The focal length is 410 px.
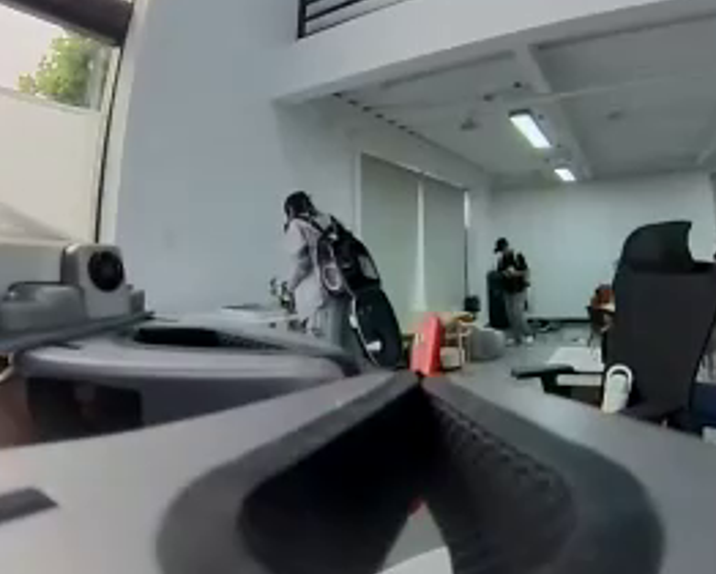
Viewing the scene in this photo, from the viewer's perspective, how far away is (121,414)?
15.3 cm

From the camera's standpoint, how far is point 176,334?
214 mm

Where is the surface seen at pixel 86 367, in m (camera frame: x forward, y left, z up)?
(0.149, 0.102, -0.033)

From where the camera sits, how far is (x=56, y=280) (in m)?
0.19

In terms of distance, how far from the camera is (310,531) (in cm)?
8.4

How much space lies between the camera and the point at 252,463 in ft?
0.26

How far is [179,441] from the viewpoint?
0.08m

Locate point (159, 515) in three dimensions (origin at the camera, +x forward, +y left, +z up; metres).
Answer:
(0.063, 0.031, -0.036)

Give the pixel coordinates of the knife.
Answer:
(424,345)

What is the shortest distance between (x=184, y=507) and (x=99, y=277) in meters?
0.18

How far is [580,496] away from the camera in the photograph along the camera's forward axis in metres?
0.06

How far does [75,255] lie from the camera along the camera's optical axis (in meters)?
0.20
